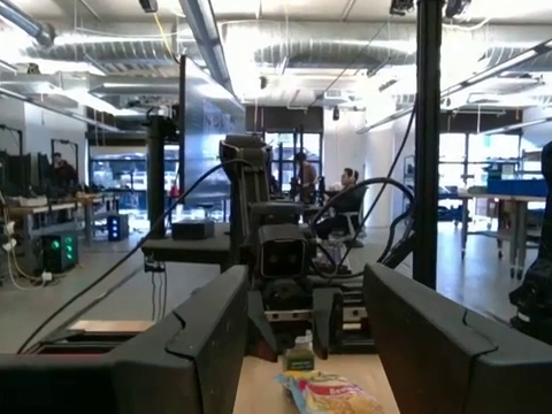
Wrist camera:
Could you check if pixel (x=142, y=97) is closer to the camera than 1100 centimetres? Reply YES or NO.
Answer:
YES.
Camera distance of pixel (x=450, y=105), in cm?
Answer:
521.5 centimetres.
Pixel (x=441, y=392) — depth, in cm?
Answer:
6.7 centimetres.
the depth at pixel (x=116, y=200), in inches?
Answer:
203.6 inches.
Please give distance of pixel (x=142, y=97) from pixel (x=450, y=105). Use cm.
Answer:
423.3 centimetres.
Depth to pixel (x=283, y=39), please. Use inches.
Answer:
148.7 inches.
